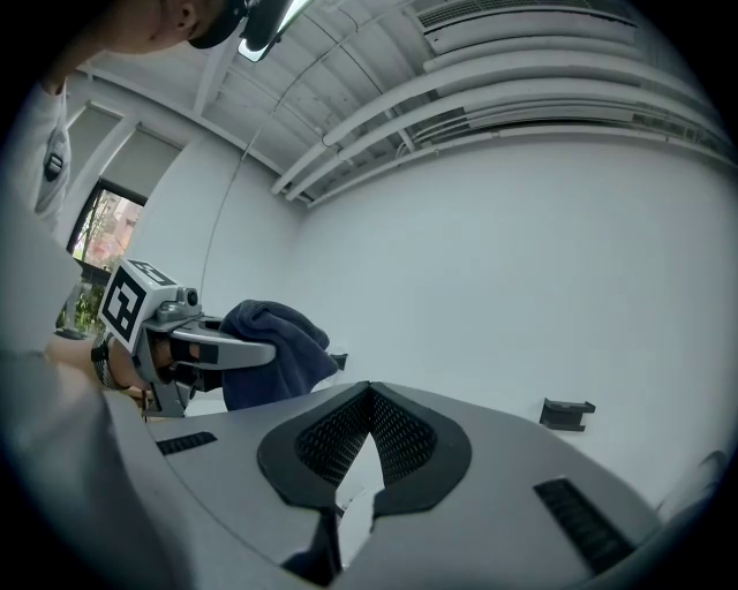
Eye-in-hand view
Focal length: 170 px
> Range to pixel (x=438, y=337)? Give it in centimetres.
71.3cm
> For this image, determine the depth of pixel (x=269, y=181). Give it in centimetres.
154.6cm
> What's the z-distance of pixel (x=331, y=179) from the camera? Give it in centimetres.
180.4cm
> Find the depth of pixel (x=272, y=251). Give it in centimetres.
165.3cm
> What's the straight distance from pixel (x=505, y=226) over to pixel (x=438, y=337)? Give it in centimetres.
59.8cm
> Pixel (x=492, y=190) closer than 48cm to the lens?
no
